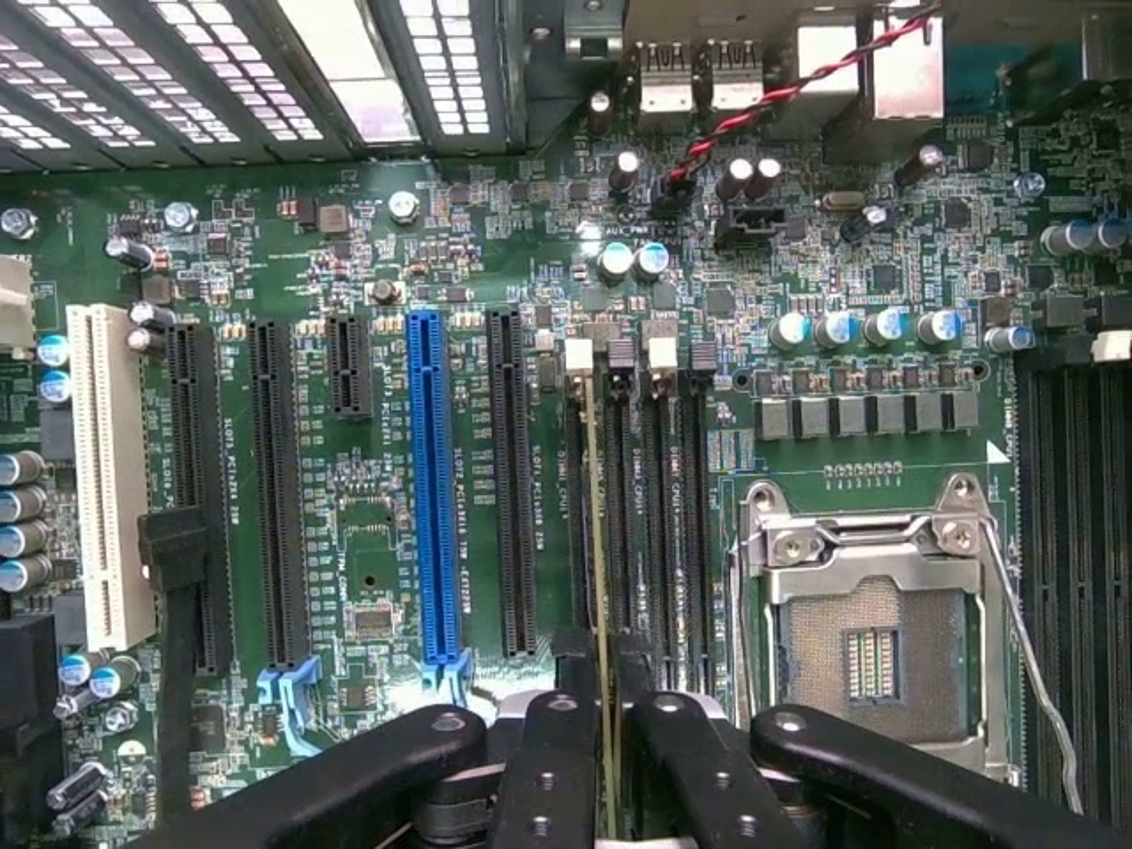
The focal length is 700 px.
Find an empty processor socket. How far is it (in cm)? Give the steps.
Pixel: (878, 655)
Edges: (767, 628), (1004, 622)
Apparent size = √((1004 - 767)² + (628 - 622)²) = 237 px
Physical size ≈ 6.7 cm
Depth = focal length × physical size / apparent size = 700 × 6.7 / 237 = 19.8 cm
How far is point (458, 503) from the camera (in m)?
0.19
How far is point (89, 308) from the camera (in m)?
0.17
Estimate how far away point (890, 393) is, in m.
0.19
